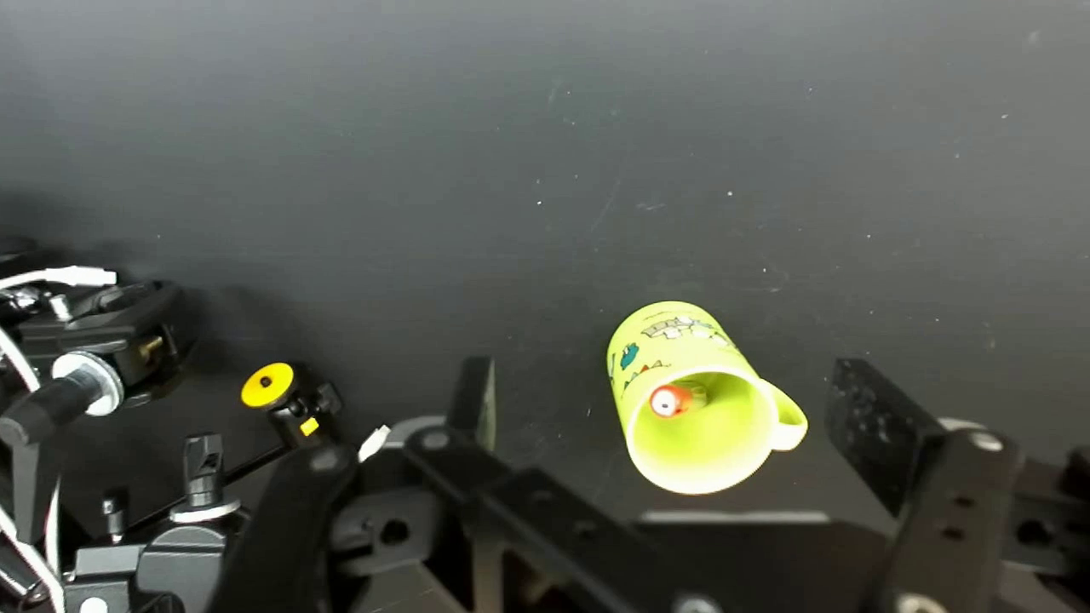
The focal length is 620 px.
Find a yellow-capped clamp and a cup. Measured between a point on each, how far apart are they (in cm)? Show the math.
Yellow-capped clamp: at (267, 385), depth ≈ 40.2 cm
Cup: at (664, 340), depth ≈ 37.3 cm
Gap across the image ≈ 25.1 cm
Depth gap = 40.2 − 37.3 = 2.9 cm
Distance = √(gap across the image² + depth gap²) = √(25.1² + 2.9²) = 25.3 cm
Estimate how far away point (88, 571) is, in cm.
34.0
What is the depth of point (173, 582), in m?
0.332
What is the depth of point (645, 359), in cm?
36.7
